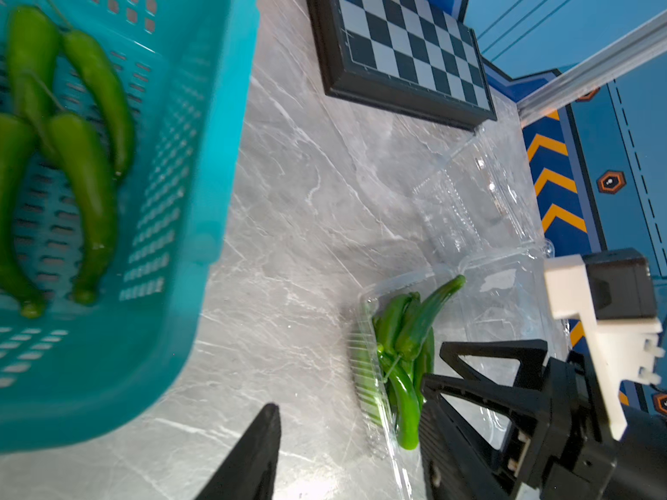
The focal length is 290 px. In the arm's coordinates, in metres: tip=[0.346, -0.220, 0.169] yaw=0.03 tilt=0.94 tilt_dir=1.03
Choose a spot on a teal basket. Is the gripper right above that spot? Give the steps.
Teal basket: pixel (198, 134)
Going straight down, the gripper lands at: (231, 377)
Gap right in the picture ≈ -0.052 m
Gap up in the picture ≈ 0.112 m
Picture right, in the arm's axes = (cos(yaw), sin(yaw)) = (cos(0.03), sin(0.03)) = (1.000, 0.030)
Picture up, in the arm's axes = (-sin(yaw), cos(yaw)) = (-0.030, 1.000)
Move = gap right * picture right + gap up * picture up = -0.052 * (1.000, 0.030) + 0.112 * (-0.030, 1.000) = (-0.055, 0.110) m
Target = tip + move = (0.346, -0.220) + (-0.055, 0.110) = (0.291, -0.110) m
Distance to move = sqrt((-0.055)^2 + 0.110^2) = 0.123 m
Lined up (within 0.02 m)? 0.123 >= 0.02, so no
